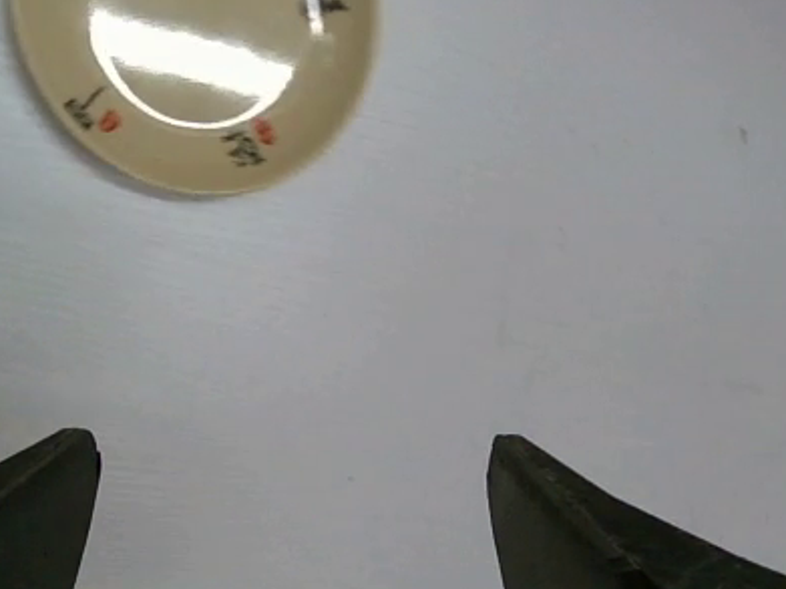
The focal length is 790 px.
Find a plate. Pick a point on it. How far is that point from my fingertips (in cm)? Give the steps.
Where the fingertips would meet: at (288, 450), depth ~ 14.9 cm
Plate: at (195, 7), depth ~ 32.7 cm
Forward = object depth - fingertip depth = 32.7 - 14.9 = 17.8 cm
Right of the fingertips ~ -4.5 cm
Down from the fingertips ~ -16.4 cm
Distance = sqrt(forward**2 + right**2 + down**2) = sqrt(17.8**2 + (-4.5)**2 + (-16.4)**2) = 24.6 cm
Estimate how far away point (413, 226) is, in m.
0.392
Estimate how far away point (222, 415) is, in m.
0.374
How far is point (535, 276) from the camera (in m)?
0.427
